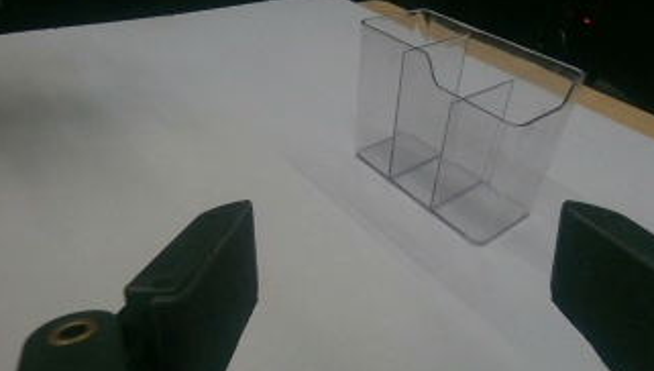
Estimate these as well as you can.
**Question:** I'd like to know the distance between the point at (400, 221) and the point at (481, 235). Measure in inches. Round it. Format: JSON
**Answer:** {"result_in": 2}

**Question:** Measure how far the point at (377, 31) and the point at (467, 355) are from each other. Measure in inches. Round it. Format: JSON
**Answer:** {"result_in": 7}

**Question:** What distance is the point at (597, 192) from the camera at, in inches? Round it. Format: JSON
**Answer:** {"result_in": 12}

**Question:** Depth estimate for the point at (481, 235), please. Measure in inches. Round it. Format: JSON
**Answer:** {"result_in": 10}

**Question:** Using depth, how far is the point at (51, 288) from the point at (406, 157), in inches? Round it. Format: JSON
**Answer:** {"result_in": 8}

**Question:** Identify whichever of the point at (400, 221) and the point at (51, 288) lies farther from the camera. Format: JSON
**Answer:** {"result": "point at (400, 221)"}

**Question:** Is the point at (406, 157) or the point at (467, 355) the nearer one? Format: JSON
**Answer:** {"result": "point at (467, 355)"}

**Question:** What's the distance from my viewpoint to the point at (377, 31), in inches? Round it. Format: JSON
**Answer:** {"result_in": 11}

